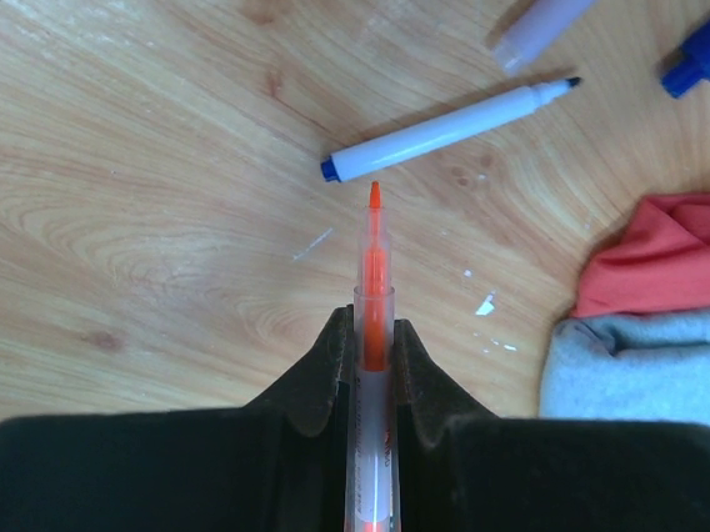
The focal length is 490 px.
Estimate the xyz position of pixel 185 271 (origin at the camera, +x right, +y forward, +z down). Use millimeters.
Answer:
(-66, 194, 2)

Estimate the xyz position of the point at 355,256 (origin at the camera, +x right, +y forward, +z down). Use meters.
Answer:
(0.000, 0.200, -0.004)

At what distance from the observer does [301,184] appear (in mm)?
172

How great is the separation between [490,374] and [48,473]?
0.268m

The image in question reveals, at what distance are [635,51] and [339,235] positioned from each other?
0.118 m

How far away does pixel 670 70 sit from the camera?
155mm

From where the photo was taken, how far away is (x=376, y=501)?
12.1cm

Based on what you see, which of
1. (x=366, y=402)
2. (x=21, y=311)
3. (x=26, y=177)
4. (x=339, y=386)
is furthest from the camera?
(x=21, y=311)

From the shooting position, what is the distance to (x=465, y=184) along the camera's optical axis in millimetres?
180

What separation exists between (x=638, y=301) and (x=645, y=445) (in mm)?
206

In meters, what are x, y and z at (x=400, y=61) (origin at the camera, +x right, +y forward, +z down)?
(0.014, 0.145, -0.061)

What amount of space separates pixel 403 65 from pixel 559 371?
0.180m

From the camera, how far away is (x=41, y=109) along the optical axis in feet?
0.471

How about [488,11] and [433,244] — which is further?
[433,244]

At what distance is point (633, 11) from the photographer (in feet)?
0.463

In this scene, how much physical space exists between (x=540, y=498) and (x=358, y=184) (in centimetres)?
15.1

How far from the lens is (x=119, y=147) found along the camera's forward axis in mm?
155

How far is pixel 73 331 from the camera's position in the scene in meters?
0.211

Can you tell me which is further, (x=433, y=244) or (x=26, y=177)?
(x=433, y=244)

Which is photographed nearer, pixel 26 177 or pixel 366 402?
pixel 366 402

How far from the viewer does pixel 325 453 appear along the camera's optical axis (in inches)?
2.84

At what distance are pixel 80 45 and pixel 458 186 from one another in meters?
0.125

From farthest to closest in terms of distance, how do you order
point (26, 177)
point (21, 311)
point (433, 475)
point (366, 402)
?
1. point (21, 311)
2. point (26, 177)
3. point (366, 402)
4. point (433, 475)
